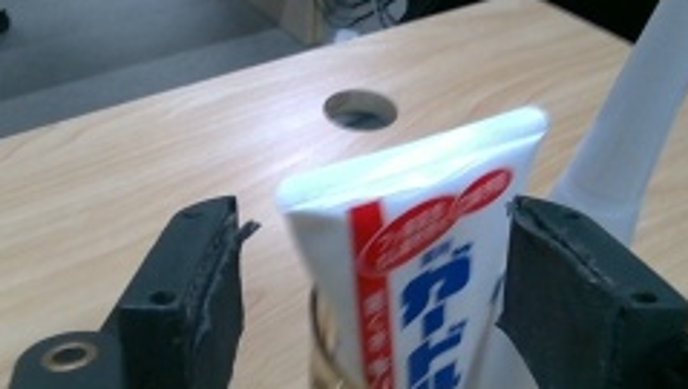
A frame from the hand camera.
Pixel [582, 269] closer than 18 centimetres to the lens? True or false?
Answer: True
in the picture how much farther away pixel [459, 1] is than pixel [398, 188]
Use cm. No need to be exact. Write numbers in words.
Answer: One hundred twenty-nine centimetres
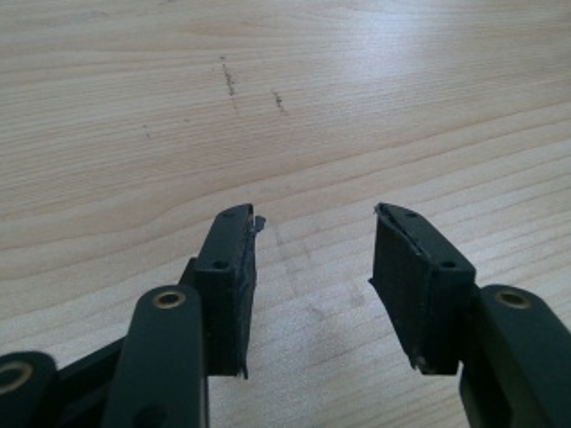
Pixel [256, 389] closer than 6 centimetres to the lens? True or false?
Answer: False
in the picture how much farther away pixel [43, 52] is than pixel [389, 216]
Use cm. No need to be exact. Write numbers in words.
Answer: Ten centimetres
